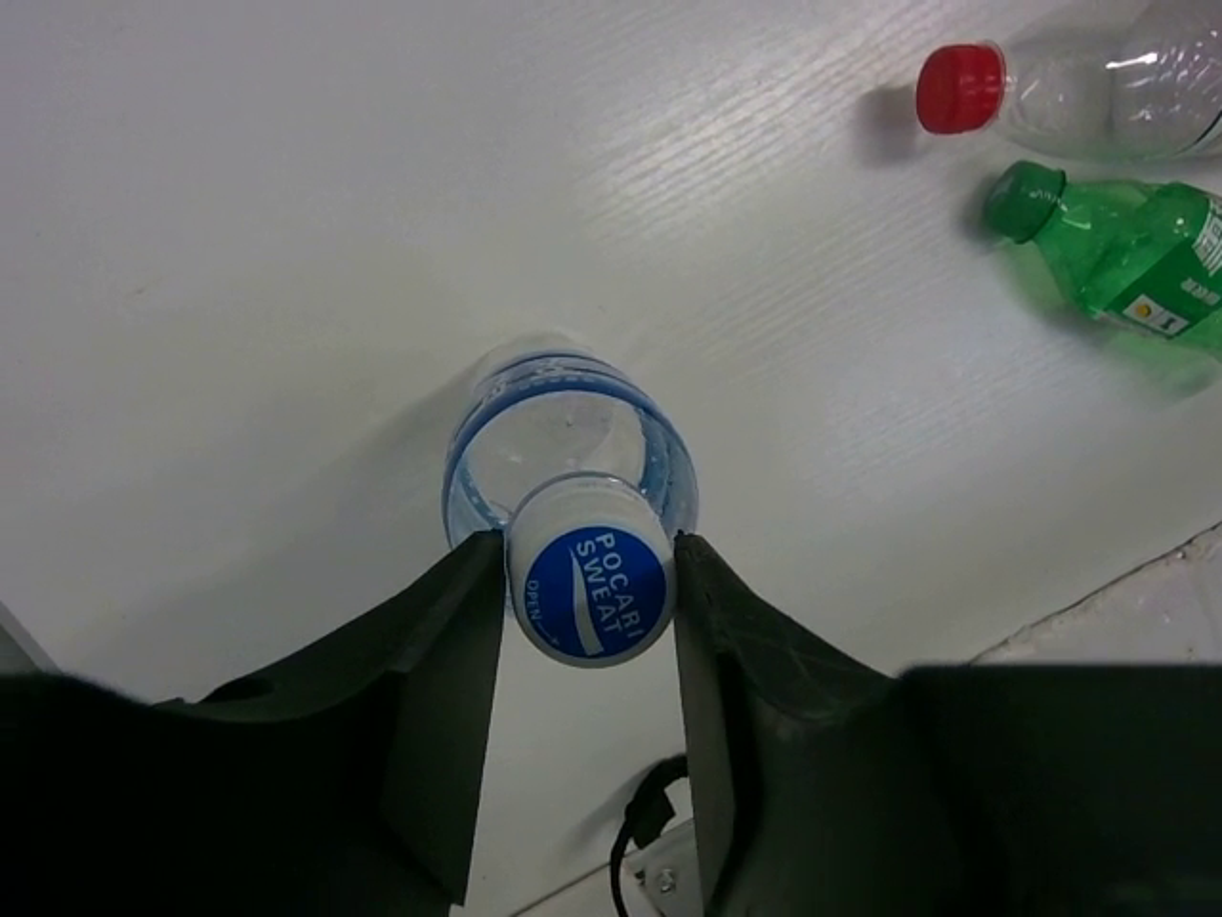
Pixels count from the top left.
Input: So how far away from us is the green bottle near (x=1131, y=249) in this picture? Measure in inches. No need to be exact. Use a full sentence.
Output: From the lens, the green bottle near (x=1131, y=249) is about 12 inches away.
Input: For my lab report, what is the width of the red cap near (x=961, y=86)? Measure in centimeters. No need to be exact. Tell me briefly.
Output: For the red cap near (x=961, y=86), the width is 3 centimeters.
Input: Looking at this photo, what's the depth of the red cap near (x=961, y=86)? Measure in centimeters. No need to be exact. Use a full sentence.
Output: The red cap near (x=961, y=86) is at a depth of 28 centimeters.
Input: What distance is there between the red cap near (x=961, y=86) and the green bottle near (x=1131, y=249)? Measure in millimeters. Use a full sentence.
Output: In the real scene, the red cap near (x=961, y=86) and the green bottle near (x=1131, y=249) are separated by 101 millimeters, point to point.
